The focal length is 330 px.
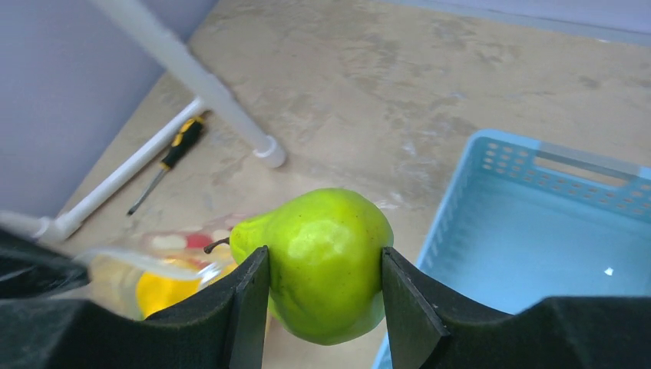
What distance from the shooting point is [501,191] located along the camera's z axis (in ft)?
1.317

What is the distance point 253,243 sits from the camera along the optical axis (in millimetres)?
156

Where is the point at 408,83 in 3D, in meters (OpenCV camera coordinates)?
(0.115, -0.158, 0.498)

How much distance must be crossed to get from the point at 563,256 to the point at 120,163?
708 millimetres

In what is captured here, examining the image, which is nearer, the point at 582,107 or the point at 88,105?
the point at 582,107

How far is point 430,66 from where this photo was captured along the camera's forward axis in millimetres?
497

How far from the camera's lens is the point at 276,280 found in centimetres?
13.7

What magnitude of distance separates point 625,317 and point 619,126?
1.588ft

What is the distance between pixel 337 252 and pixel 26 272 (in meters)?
0.221

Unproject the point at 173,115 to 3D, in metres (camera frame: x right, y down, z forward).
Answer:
(-0.298, -0.137, 0.622)

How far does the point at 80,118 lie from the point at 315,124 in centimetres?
45.4

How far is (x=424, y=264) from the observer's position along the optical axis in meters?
0.343

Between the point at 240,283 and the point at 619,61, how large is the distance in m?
0.544

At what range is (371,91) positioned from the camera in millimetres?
512

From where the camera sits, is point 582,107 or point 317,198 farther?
point 582,107

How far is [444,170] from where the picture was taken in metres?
0.434

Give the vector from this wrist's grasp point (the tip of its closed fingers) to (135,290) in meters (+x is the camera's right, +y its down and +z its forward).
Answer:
(-0.195, 0.075, 0.182)

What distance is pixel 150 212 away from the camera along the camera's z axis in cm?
55.4

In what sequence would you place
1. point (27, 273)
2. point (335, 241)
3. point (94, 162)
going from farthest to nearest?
point (94, 162), point (27, 273), point (335, 241)

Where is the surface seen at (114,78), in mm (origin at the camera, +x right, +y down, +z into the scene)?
(-420, -212, 636)

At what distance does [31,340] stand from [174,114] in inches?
26.18

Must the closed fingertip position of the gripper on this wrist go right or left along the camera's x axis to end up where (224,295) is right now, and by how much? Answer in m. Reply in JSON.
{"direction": "left", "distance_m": 0.024}

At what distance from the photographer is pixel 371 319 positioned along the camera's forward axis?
0.140 m

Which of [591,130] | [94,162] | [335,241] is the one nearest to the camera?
[335,241]

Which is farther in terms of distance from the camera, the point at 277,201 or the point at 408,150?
the point at 277,201

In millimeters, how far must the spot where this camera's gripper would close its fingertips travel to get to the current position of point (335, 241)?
17

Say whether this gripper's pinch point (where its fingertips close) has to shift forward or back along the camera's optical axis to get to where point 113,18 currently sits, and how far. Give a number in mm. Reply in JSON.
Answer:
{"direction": "forward", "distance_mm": 108}
